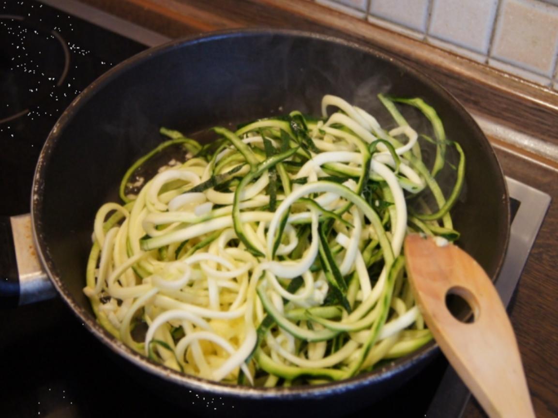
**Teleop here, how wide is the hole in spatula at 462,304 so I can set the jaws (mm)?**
21 mm.

